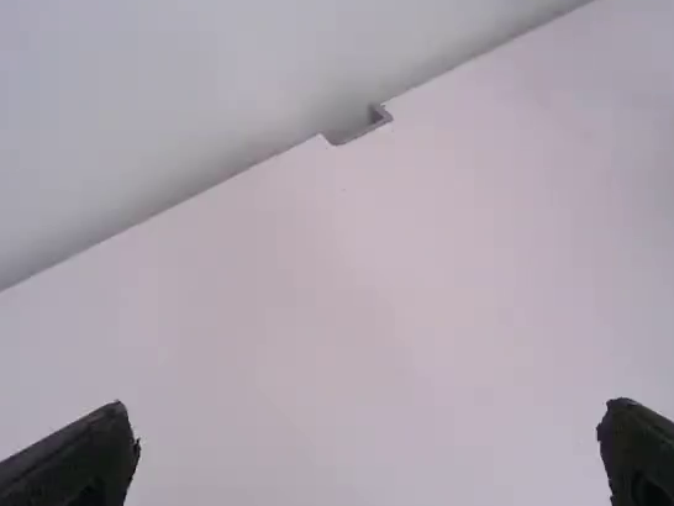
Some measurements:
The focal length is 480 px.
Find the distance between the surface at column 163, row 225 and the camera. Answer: 43.4 cm
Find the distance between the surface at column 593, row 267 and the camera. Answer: 30.9 cm
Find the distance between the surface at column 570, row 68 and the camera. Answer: 45.1 cm
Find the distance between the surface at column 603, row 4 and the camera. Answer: 51.1 cm
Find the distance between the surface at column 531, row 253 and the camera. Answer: 32.7 cm
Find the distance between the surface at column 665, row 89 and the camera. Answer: 40.1 cm
